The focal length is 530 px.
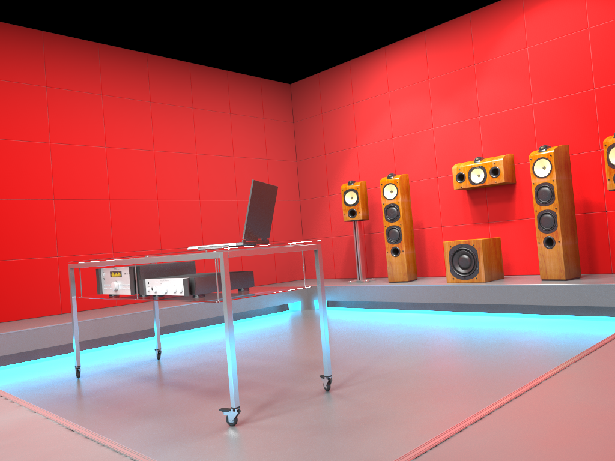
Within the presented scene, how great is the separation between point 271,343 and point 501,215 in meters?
2.51

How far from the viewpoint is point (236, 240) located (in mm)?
6024

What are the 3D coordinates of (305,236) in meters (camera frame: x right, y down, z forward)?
(-0.03, 0.08, 6.73)

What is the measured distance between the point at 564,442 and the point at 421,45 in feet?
16.4

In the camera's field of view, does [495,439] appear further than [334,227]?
No

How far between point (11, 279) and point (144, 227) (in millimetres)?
1272

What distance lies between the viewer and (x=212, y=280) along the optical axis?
238 cm

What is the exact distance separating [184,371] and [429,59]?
3.94m

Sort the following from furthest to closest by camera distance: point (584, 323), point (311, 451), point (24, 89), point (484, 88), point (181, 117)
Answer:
point (181, 117) > point (484, 88) > point (24, 89) > point (584, 323) > point (311, 451)

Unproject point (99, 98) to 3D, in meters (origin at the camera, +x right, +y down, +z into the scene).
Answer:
(-1.96, -1.25, 5.02)

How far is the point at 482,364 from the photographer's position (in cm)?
271

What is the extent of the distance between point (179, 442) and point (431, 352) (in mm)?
1652

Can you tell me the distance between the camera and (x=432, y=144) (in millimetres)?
5389

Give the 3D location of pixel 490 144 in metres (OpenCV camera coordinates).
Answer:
(1.70, -0.80, 4.95)

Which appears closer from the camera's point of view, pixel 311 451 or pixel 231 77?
pixel 311 451

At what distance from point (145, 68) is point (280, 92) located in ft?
6.03

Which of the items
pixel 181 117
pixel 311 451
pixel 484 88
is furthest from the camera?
pixel 181 117

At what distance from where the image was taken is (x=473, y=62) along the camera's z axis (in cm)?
504

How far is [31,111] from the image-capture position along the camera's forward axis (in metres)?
4.58

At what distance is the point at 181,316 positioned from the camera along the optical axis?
14.9 ft

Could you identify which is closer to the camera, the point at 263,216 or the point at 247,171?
the point at 263,216

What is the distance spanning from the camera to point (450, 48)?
5204 mm

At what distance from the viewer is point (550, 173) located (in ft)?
13.3
